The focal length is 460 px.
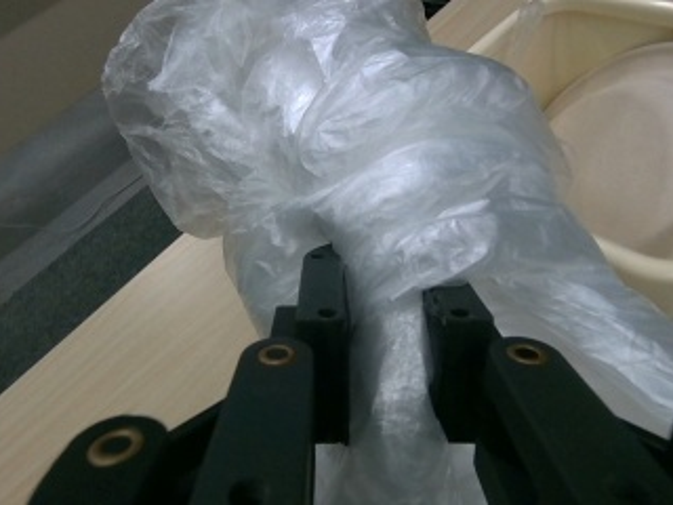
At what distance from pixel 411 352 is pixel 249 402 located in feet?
0.113

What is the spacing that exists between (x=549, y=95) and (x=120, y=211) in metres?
1.489

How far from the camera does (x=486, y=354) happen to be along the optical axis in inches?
3.00

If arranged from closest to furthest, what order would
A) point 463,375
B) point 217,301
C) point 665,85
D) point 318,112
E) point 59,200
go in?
point 463,375
point 318,112
point 665,85
point 217,301
point 59,200

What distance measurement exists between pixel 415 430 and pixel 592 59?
0.281 m

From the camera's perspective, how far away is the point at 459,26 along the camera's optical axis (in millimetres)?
524

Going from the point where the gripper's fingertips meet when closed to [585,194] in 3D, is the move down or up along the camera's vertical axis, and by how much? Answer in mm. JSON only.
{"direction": "up", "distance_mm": 37}

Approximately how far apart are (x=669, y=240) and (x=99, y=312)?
0.427 m

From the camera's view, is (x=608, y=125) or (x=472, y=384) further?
(x=608, y=125)

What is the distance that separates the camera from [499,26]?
0.838 ft

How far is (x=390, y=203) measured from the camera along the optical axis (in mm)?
95

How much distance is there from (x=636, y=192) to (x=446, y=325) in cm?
19.0

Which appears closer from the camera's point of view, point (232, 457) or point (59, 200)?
point (232, 457)

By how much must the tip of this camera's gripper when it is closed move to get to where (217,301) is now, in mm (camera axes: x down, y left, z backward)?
(35, 111, -274)

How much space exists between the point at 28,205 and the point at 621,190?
1.963 metres

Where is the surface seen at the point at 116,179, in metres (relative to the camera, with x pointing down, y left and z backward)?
(-0.261, 0.790, -1.630)

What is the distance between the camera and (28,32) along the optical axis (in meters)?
1.189

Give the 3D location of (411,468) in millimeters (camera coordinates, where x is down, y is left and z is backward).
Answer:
(38, -13, -79)

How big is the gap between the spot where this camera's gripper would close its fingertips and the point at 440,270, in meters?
0.026

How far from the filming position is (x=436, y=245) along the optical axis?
9.0 cm

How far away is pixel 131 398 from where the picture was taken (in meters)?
0.355

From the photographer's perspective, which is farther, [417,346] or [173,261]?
[173,261]

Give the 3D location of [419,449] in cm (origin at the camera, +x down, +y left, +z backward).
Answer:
(3.4, -1.5, -7.9)

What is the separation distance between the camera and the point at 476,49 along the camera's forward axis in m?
0.251

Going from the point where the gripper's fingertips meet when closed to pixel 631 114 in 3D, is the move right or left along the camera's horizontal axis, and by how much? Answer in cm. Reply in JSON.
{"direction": "right", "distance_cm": 13.9}

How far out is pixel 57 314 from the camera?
132.0 cm

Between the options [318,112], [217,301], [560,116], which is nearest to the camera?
[318,112]
